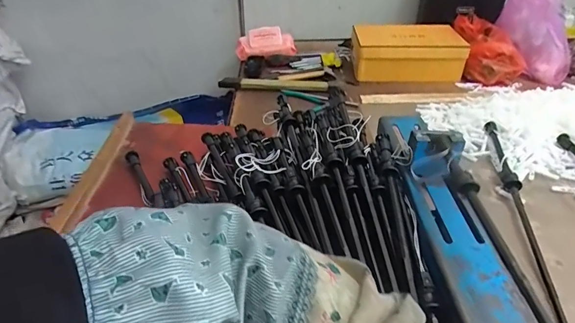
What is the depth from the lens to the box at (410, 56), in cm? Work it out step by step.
Edges: (352, 53), (469, 53)
True span across the line of sight ≈ 32.4 cm
Apparent span = 469 − 352 = 117 px
Focal length ≈ 380 px
Distance from the camera = focal length × true span ÷ apparent span = 380 × 32.4 ÷ 117 = 105.2 cm
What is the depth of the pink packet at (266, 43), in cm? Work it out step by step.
Edges: (235, 47), (293, 40)
True span across the line of sight ≈ 17.8 cm
Apparent span = √((293 − 235)² + (47 − 40)²) = 58 px
Distance from the camera = focal length × true span ÷ apparent span = 380 × 17.8 ÷ 58 = 116.6 cm
